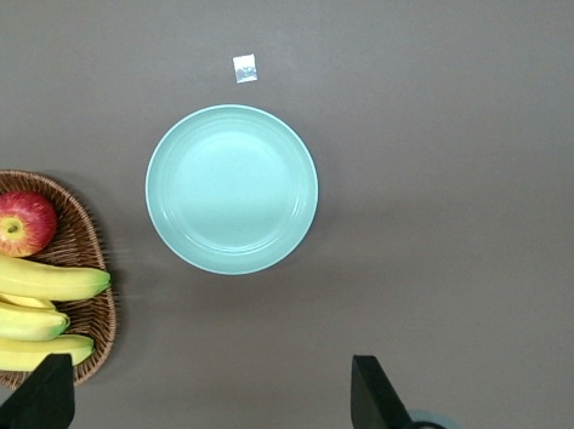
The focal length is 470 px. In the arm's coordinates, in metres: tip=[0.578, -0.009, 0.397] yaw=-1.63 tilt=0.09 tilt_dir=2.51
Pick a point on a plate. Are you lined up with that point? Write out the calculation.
Plate: at (231, 176)
Spot straight below the gripper: (251, 184)
Error right in the picture ≈ -0.025 m
Error up in the picture ≈ 0.011 m
Picture right, in the arm's axes = (cos(yaw), sin(yaw)) = (cos(-1.63), sin(-1.63)) = (-0.059, -0.998)
Picture up, in the arm's axes = (-sin(yaw), cos(yaw)) = (0.998, -0.059)
Move = error right × picture right + error up × picture up = -0.025 × (-0.059, -0.998) + 0.011 × (0.998, -0.059) = (0.012, 0.024) m
Goal = tip + move = (0.578, -0.009) + (0.012, 0.024) = (0.590, 0.015) m
Length of the move = √(0.012² + 0.024²) = 0.027 m
Lined up (within 0.02 m)? 0.027 ≥ 0.02, so no
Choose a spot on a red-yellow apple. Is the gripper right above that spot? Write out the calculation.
Red-yellow apple: at (20, 218)
Spot straight below the gripper: (251, 184)
Error right in the picture ≈ -0.251 m
Error up in the picture ≈ -0.024 m
Picture right, in the arm's axes = (cos(yaw), sin(yaw)) = (cos(-1.63), sin(-1.63)) = (-0.059, -0.998)
Picture up, in the arm's axes = (-sin(yaw), cos(yaw)) = (0.998, -0.059)
Move = error right × picture right + error up × picture up = -0.251 × (-0.059, -0.998) + (-0.024) × (0.998, -0.059) = (-0.009, 0.252) m
Goal = tip + move = (0.578, -0.009) + (-0.009, 0.252) = (0.569, 0.243) m
Length of the move = √((-0.009)² + 0.252²) = 0.252 m
Lined up (within 0.02 m)? 0.252 ≥ 0.02, so no
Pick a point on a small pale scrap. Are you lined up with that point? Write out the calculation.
Small pale scrap: at (244, 63)
Spot straight below the gripper: (251, 184)
Error right in the picture ≈ -0.006 m
Error up in the picture ≈ 0.141 m
Picture right, in the arm's axes = (cos(yaw), sin(yaw)) = (cos(-1.63), sin(-1.63)) = (-0.059, -0.998)
Picture up, in the arm's axes = (-sin(yaw), cos(yaw)) = (0.998, -0.059)
Move = error right × picture right + error up × picture up = -0.006 × (-0.059, -0.998) + 0.141 × (0.998, -0.059) = (0.141, -0.002) m
Goal = tip + move = (0.578, -0.009) + (0.141, -0.002) = (0.719, -0.011) m
Length of the move = √(0.141² + (-0.002)²) = 0.141 m
Lined up (within 0.02 m)? 0.141 ≥ 0.02, so no
